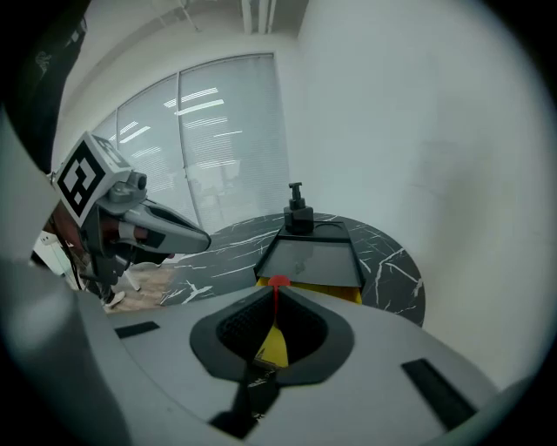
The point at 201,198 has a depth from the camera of 1.32 m.
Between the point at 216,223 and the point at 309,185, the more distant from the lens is the point at 216,223.
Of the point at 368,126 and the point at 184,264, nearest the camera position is the point at 184,264.
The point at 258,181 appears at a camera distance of 1.30 m.
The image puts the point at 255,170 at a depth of 1.26 m.
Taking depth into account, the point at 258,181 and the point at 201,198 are 0.66 m apart.
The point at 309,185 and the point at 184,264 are 1.13 m apart.
